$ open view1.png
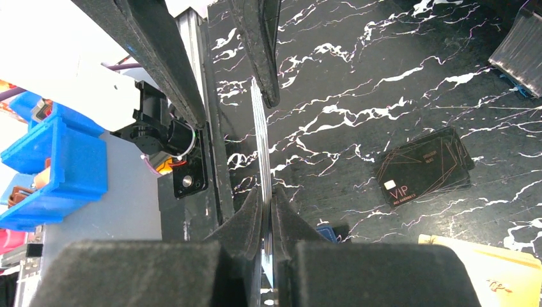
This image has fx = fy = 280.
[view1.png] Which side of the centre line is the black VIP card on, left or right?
right

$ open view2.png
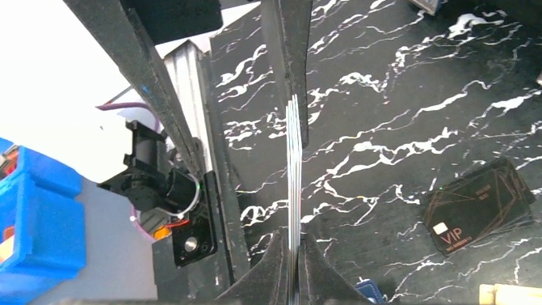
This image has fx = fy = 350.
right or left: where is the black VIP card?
right

